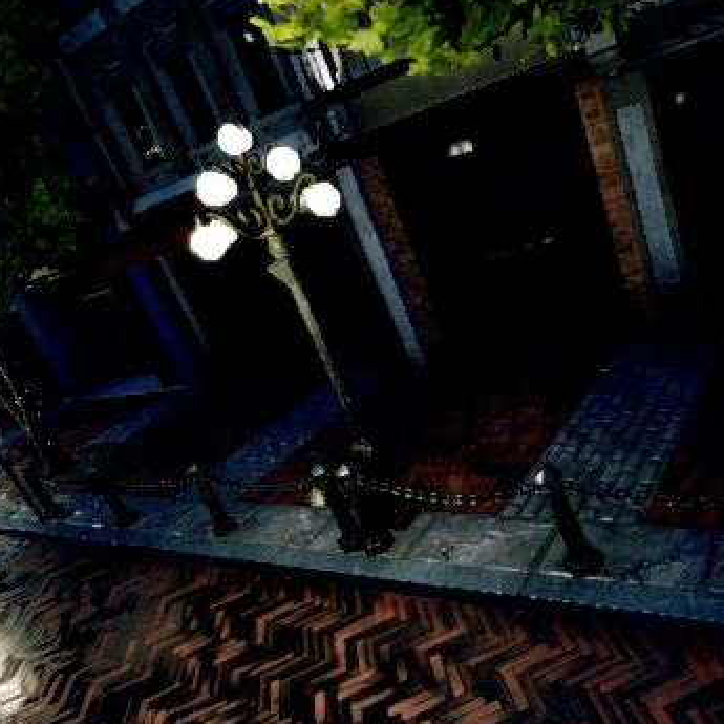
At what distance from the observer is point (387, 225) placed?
9.73m

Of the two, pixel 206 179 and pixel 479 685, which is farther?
pixel 206 179

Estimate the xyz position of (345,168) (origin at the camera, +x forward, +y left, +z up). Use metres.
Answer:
(9.53, 0.16, 2.67)

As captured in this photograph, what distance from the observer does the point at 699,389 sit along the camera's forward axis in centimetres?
627

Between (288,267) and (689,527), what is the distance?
366cm

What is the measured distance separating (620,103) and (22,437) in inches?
579

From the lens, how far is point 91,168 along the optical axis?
1304 centimetres

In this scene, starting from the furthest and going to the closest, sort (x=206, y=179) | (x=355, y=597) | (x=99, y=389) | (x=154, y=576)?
(x=99, y=389) → (x=154, y=576) → (x=355, y=597) → (x=206, y=179)

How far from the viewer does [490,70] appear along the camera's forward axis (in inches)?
320

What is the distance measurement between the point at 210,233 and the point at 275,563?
3.20 metres

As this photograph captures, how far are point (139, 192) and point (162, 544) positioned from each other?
7.58 m

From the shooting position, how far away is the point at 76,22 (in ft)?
39.0

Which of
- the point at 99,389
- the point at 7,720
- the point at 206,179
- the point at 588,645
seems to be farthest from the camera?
the point at 99,389

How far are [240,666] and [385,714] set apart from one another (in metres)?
1.60

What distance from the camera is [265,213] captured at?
554cm

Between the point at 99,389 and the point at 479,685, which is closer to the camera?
the point at 479,685

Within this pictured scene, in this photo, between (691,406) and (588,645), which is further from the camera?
(691,406)

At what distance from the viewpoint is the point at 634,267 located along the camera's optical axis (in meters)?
7.73

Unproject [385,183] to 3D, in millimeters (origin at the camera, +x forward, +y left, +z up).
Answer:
(9420, -383, 2459)

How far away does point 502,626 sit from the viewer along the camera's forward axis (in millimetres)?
4681

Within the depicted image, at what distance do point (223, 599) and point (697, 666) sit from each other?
4418 millimetres

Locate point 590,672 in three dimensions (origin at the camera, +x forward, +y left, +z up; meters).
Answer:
(3.98, -1.44, -1.95)

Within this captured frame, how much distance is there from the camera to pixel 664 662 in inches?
150
